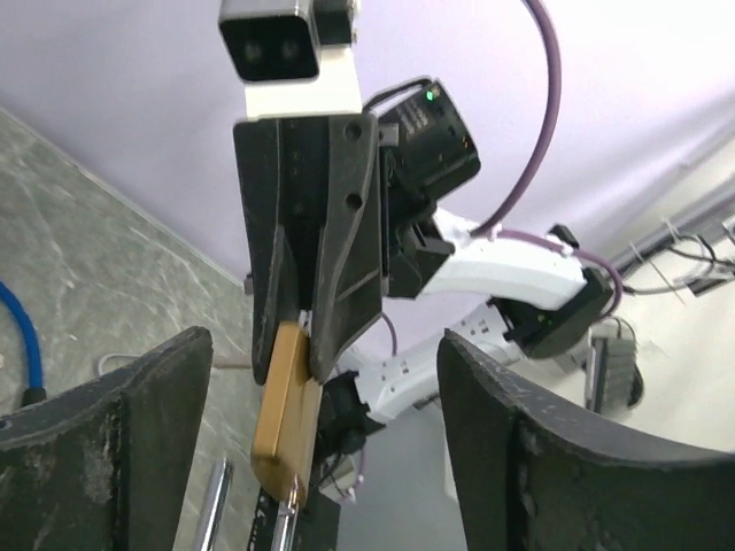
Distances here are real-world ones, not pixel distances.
For the log: distance between pixel 148,383 and pixel 595,208? Roughly is fine.
=> around 0.87 meters
Less than 1 meter from the camera: is that where pixel 595,208 is?
=> yes
Tell me the distance between pixel 383,519 and pixel 530,323. Roughly is fine.
=> around 0.40 meters
Pixel 706,106 and pixel 172,343: distance? Roughly is fine.
=> around 0.88 meters
